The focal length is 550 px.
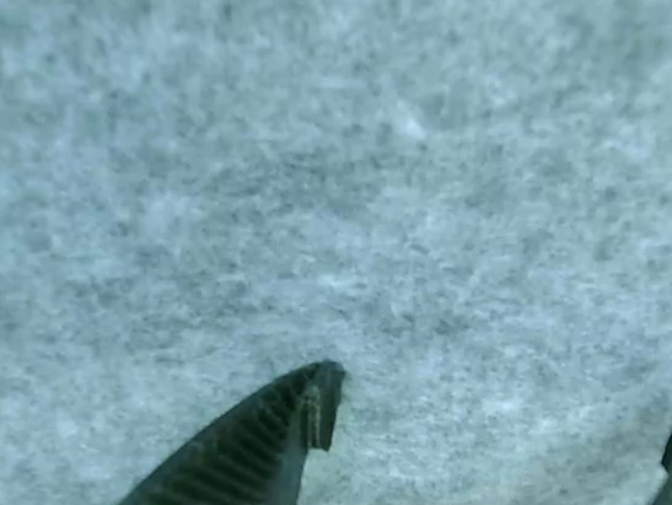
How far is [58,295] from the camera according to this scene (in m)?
0.111

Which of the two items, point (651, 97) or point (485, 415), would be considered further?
point (485, 415)

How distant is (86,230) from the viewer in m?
0.109

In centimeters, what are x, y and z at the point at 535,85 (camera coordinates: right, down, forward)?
(3.4, -2.9, 9.4)

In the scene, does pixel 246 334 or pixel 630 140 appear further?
pixel 246 334

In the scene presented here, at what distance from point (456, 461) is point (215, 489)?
0.060 meters

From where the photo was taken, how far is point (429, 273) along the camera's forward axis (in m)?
0.108

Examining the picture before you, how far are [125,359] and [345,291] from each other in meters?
0.049

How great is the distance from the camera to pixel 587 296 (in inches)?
4.19

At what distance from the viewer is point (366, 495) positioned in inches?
5.07

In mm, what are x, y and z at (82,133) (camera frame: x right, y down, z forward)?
(-45, -21, 104)

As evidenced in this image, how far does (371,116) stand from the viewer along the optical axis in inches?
3.85

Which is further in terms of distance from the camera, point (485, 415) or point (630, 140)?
point (485, 415)

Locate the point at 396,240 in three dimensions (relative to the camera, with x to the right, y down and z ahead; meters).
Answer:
(0.012, -0.002, 0.106)

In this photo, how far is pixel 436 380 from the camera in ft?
0.381

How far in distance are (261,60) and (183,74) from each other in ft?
0.045

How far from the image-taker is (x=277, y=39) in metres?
0.095

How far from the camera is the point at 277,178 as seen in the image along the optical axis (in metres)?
0.103

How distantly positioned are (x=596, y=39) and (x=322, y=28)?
4.5 centimetres

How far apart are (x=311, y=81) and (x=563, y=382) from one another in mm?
79
